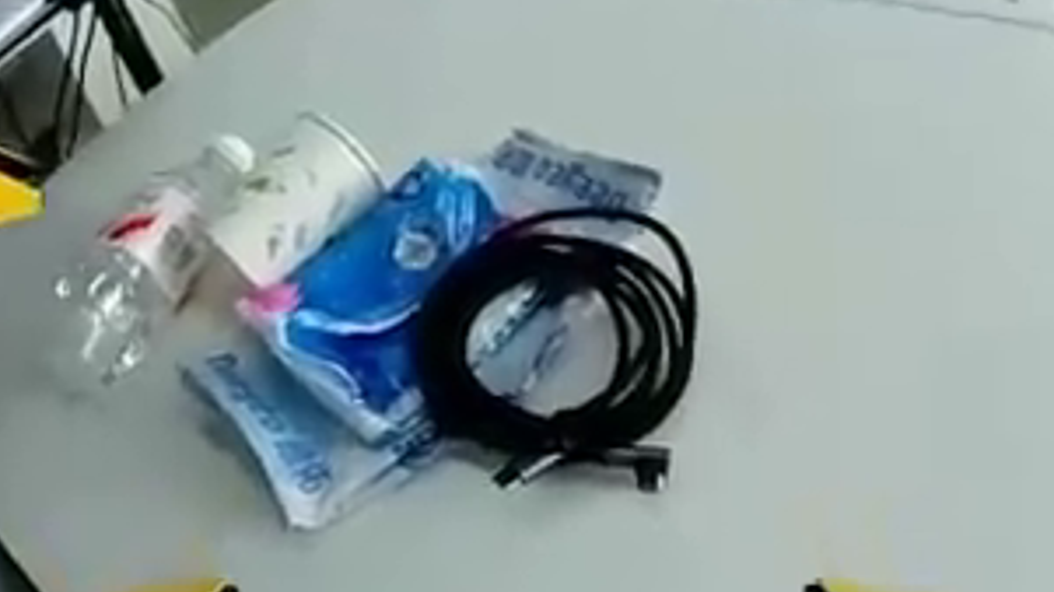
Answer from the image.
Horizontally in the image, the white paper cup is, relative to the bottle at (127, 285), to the right.
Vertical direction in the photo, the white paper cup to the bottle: down.
